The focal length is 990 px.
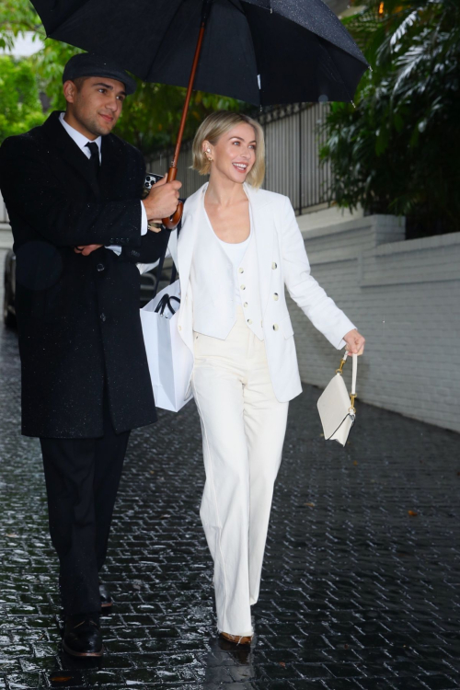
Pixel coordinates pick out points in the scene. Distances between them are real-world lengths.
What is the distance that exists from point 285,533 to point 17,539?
5.45 ft

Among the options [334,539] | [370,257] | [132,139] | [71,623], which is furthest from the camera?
[132,139]

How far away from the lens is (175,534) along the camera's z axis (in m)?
6.06

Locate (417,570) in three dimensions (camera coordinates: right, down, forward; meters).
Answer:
(1.03, 1.24, 5.41)

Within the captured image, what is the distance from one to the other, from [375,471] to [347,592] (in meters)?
3.53

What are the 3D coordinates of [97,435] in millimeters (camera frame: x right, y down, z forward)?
(-548, 376, 4090)

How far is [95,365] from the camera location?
413 cm

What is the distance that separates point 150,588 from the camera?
493cm

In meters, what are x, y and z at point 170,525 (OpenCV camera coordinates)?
(-0.38, 1.16, 6.30)

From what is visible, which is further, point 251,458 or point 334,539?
point 334,539

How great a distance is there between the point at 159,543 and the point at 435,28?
24.3ft

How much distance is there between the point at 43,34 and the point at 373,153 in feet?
24.8

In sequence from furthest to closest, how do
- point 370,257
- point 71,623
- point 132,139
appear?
point 132,139, point 370,257, point 71,623

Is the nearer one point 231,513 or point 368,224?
point 231,513

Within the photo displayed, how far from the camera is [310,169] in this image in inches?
637

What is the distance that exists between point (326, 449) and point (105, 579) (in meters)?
4.84

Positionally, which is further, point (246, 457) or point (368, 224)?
point (368, 224)

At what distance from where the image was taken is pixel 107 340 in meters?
4.14

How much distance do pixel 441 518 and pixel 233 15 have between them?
3805mm

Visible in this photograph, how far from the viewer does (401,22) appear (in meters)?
10.3

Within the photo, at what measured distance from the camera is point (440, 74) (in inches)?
454

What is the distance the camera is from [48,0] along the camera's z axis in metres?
4.48

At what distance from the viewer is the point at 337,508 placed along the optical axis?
275 inches
